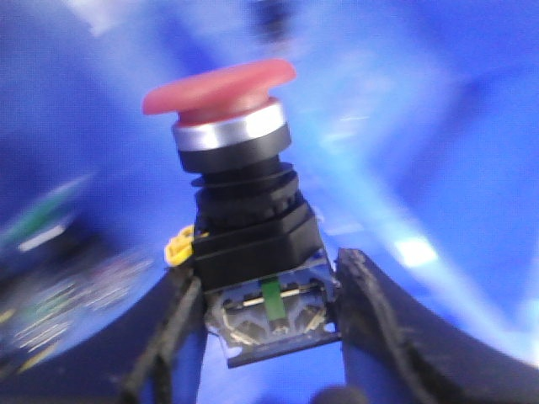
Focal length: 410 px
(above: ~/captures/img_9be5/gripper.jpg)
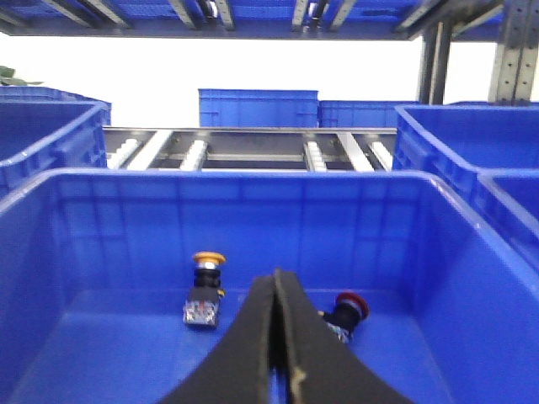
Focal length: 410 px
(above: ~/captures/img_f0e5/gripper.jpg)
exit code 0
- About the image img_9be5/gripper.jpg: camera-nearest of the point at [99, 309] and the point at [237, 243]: The point at [237, 243].
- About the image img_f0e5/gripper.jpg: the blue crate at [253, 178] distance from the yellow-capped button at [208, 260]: 10 cm.
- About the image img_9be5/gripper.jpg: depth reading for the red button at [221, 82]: 10 cm.
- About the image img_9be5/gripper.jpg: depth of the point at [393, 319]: 8 cm.
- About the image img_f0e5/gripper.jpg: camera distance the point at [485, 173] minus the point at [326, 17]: -80 cm.
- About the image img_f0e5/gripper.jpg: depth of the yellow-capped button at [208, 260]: 44 cm.
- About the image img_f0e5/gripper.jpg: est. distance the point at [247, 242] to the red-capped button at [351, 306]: 13 cm.
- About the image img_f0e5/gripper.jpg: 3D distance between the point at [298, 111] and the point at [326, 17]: 34 cm.
